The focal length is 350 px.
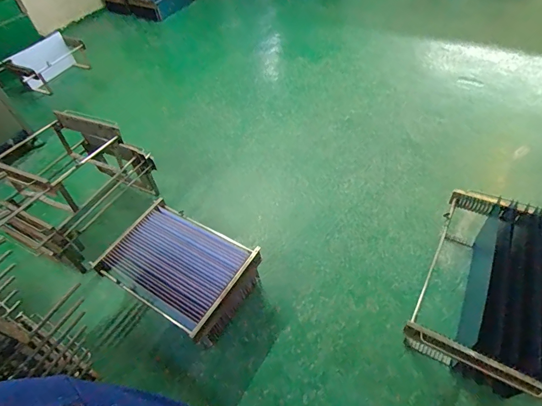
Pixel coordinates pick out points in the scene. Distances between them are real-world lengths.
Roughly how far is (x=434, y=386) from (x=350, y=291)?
1.481 feet

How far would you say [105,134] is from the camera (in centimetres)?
171.4

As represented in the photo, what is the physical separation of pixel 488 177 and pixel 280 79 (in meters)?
1.597

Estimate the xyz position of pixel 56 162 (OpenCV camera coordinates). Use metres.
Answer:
(-1.160, -0.216, 1.881)

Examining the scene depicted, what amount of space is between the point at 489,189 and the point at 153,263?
68.24 inches

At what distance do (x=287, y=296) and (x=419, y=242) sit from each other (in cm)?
67.8

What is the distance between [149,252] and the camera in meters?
1.536

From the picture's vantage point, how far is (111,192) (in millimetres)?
1727

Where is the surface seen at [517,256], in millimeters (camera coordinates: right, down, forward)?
(877, 191, 1239)

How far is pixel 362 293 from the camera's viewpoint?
4.981 ft

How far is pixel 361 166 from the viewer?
79.51 inches

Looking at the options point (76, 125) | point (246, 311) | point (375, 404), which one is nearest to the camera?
point (375, 404)

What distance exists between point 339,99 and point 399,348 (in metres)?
1.709

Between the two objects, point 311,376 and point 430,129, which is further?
point 430,129

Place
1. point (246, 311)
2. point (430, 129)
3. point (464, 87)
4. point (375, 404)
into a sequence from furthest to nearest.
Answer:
point (464, 87), point (430, 129), point (246, 311), point (375, 404)

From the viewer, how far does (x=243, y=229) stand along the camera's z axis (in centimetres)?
182.8

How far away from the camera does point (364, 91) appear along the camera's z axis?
249.4 cm

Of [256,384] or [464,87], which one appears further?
[464,87]

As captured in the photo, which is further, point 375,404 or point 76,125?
point 76,125

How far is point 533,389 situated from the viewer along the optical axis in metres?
1.010

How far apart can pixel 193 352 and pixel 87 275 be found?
0.785m

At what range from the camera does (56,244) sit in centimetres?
154.2

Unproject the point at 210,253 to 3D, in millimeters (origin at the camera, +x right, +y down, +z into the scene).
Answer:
(-265, 223, 1521)
